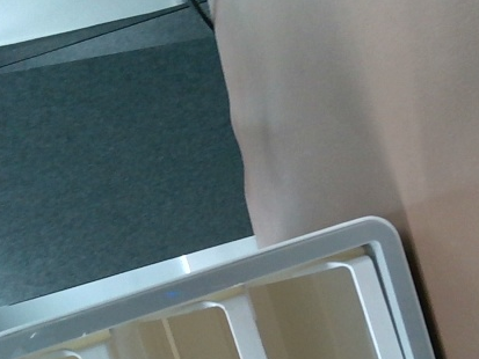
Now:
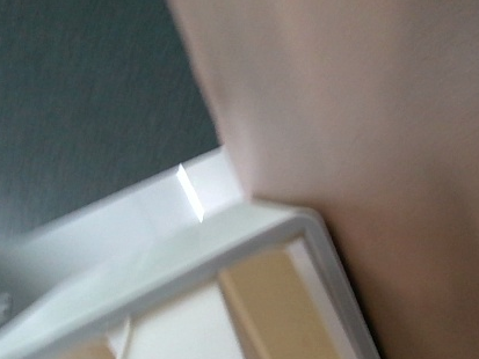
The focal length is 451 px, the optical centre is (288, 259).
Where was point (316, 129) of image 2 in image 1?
[422, 78]
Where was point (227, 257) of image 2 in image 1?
[268, 265]
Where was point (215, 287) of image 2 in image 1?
[243, 308]
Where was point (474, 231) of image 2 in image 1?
out of view
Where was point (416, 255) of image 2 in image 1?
out of view
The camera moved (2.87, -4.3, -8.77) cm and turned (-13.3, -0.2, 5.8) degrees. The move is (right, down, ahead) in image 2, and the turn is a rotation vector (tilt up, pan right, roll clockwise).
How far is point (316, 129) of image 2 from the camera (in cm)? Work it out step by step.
In image 1: (422, 78)
Lens distortion: small
With the camera's turn undone = (422, 78) rotated by (13.3, 0.2, -5.8) degrees = (415, -74)
Parallax in y = -74 - 129 = -203 px
Pixels from centre = -74 - 259 = -333 px
Depth = (focal length × move down - pixels from centre × move ahead) / parallax = (451 × (-4.3) - (-333) × (-8.77)) / (-203) = (-1939.3 - 2920.41) / (-203) = -4859.71 / (-203) = 23.9 cm
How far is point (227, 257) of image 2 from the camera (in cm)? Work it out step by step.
In image 1: (268, 265)
Lens distortion: small
With the camera's turn undone = (268, 265) rotated by (13.3, 0.2, -5.8) degrees = (264, 161)
Parallax in y = 161 - 257 = -96 px
Pixels from centre = 161 - 259 = -98 px
Depth = (focal length × move down - pixels from centre × move ahead) / parallax = (451 × (-4.3) - (-98) × (-8.77)) / (-96) = (-1939.3 - 859.46) / (-96) = -2798.76 / (-96) = 29.2 cm
